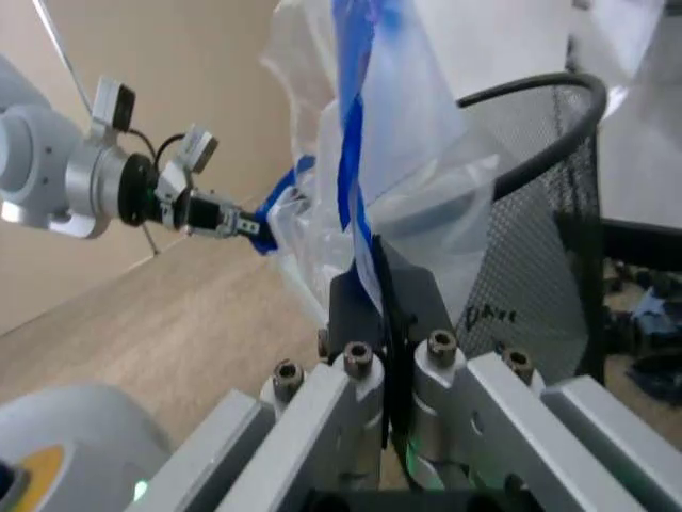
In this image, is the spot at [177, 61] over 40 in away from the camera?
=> Yes.
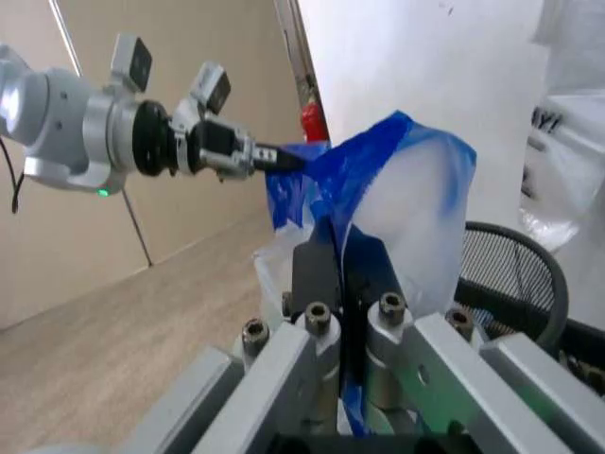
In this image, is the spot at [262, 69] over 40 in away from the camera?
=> Yes.
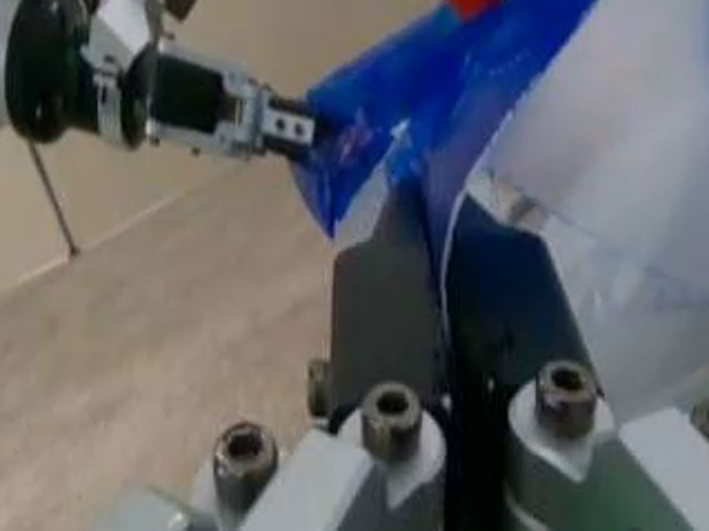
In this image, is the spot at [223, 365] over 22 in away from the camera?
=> Yes.
